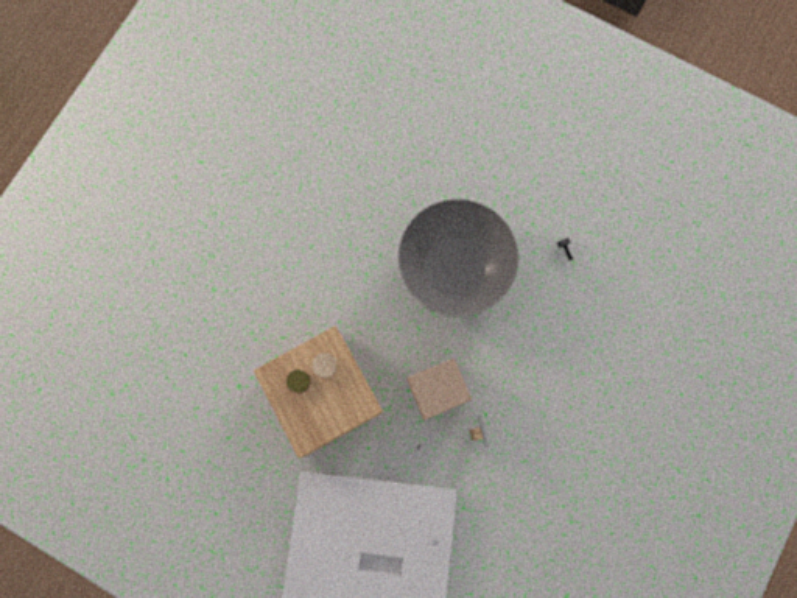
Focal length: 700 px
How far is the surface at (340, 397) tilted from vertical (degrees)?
90°
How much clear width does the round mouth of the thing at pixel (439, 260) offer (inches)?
6.3 in
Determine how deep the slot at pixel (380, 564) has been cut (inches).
0.5 in
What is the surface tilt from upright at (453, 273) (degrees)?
90°
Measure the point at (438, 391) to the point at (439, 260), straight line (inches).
7.7 in
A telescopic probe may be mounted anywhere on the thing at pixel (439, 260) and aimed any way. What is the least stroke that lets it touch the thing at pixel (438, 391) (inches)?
2.1 in
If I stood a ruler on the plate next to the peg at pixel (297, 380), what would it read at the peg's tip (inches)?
0.5 in
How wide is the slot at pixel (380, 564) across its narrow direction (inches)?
0.9 in
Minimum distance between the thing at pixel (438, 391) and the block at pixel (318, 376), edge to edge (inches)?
1.8 in
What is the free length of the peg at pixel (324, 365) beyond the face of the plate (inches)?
0.5 in
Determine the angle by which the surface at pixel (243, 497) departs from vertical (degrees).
90°
